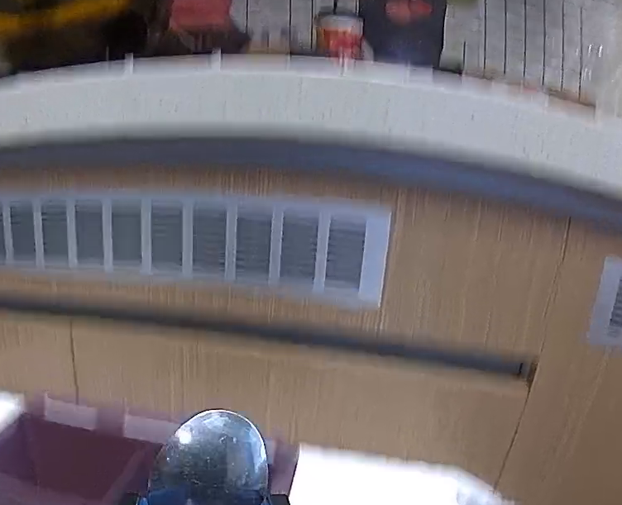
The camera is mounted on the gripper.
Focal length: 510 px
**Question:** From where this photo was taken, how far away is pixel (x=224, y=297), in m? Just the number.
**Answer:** 0.431

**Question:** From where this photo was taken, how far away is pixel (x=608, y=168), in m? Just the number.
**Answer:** 0.350

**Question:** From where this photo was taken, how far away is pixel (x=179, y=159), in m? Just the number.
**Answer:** 0.407

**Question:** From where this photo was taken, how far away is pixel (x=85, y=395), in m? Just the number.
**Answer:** 0.469

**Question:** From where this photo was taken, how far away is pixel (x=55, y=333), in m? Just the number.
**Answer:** 0.457

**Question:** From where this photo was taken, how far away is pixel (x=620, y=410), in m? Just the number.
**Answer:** 0.415

